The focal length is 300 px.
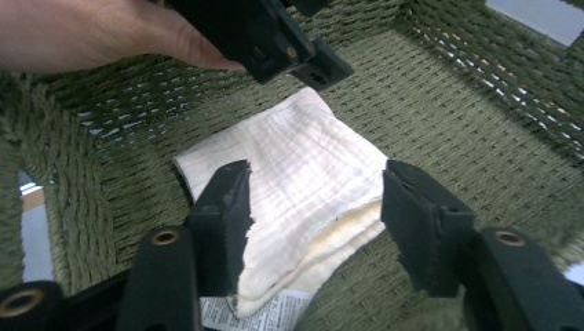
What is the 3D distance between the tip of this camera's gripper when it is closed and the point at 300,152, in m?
0.125

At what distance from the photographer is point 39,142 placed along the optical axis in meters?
0.179

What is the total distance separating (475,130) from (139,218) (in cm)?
30.2

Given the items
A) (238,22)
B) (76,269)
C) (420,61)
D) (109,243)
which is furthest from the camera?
(420,61)

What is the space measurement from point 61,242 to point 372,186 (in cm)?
18.4

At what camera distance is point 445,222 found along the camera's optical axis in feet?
0.227

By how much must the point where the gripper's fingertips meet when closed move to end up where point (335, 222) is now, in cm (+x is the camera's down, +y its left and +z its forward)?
(3.0, -1.9, 7.8)

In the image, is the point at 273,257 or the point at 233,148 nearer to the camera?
the point at 273,257

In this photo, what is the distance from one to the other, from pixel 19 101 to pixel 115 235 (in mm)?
107

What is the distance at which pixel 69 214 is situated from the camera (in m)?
0.177

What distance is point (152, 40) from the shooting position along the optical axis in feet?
0.471

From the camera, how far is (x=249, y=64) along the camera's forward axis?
141mm

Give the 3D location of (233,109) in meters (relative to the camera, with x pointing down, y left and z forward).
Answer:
(-0.054, 0.057, 0.294)

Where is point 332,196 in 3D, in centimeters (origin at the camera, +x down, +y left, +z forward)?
(2.2, -2.9, 21.2)

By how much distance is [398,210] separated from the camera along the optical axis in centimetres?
8.8

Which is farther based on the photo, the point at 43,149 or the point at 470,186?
the point at 470,186

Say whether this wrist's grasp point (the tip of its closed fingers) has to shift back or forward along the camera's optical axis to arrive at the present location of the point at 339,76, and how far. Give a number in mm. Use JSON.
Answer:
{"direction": "forward", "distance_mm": 60}

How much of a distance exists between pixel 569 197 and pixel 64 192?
14.08 inches

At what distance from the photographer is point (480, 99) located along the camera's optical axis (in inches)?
11.76

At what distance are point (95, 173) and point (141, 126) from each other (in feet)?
0.200

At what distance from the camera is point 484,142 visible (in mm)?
270

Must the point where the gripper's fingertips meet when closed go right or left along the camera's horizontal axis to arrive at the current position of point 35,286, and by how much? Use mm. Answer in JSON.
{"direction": "left", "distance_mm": 57}

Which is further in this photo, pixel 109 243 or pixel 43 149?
pixel 109 243

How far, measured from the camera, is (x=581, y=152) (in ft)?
0.838

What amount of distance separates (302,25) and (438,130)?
165 millimetres

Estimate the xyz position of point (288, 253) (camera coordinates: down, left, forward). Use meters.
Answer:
(0.056, 0.002, 0.192)

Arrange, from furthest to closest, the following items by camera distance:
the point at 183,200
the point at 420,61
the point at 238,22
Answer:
the point at 420,61
the point at 183,200
the point at 238,22
